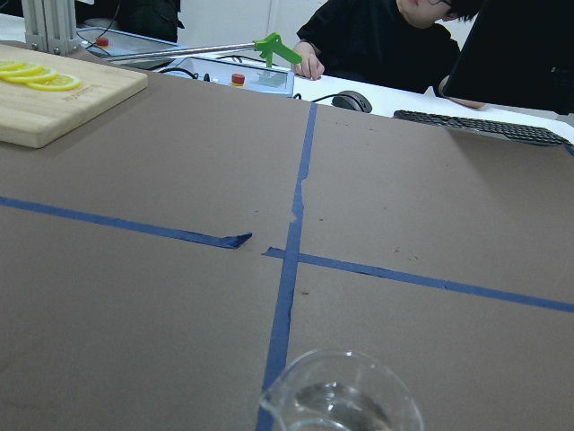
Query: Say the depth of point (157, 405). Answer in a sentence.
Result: From the viewpoint of this photo, point (157, 405) is 190 millimetres away.
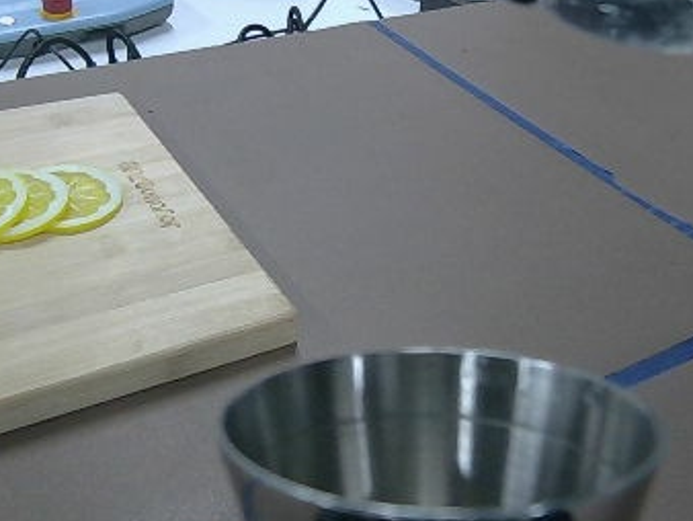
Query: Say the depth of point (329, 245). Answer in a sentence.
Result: From the viewpoint of this photo, point (329, 245) is 490 millimetres away.
